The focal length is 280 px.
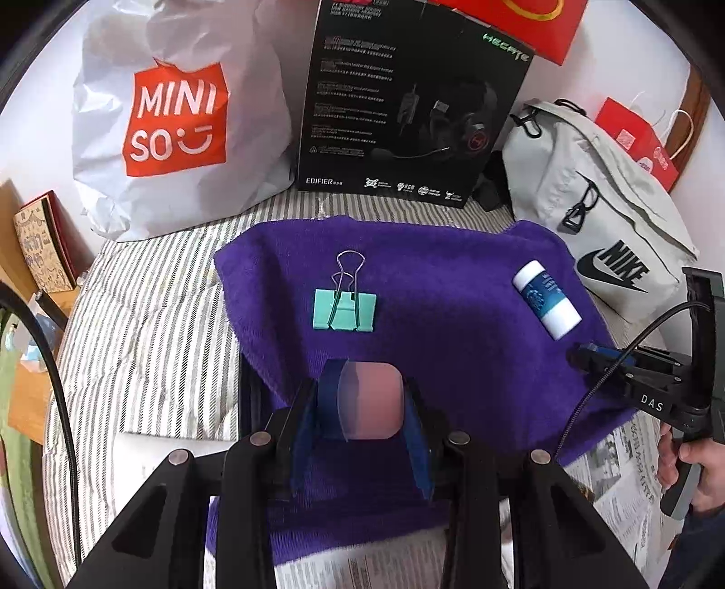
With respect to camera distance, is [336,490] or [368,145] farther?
[368,145]

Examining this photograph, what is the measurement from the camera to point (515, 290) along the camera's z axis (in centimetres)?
25.1

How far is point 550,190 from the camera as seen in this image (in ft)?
0.804

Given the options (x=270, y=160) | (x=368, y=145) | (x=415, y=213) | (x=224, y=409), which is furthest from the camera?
(x=415, y=213)

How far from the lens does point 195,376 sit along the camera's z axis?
162mm

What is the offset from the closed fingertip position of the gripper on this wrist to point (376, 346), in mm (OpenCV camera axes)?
(13, -13, 61)

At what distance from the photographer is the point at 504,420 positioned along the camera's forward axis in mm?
174

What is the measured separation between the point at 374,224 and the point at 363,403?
0.154 meters

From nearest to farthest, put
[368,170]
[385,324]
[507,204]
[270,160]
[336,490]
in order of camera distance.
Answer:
[336,490], [385,324], [270,160], [368,170], [507,204]

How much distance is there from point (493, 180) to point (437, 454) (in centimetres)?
41.2

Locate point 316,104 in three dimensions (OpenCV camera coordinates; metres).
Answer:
(-0.038, -0.194, 0.201)

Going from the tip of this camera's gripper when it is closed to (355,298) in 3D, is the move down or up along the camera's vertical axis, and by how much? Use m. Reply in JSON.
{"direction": "up", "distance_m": 0.045}

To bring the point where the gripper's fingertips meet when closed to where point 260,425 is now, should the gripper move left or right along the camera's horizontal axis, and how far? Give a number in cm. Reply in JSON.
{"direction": "left", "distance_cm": 4.9}

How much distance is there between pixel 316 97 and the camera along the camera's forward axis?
19.4cm

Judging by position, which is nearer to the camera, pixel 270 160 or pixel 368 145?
pixel 270 160

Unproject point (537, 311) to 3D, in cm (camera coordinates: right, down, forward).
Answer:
(17.2, -0.4, 22.8)

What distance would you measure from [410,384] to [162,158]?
0.219 meters

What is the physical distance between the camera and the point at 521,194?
0.971ft

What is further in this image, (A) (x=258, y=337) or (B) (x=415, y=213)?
(B) (x=415, y=213)

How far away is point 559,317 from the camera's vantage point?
207 mm

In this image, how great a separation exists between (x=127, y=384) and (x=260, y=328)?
11.9 centimetres

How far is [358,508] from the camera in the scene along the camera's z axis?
0.130 m

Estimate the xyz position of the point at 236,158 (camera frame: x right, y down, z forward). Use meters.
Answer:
(-0.097, -0.124, 0.180)

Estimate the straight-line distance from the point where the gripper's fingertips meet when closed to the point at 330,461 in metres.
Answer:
0.054

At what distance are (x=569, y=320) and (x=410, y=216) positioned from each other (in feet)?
0.650

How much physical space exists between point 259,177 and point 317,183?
2.79 inches

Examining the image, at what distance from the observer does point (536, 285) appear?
22.3 cm
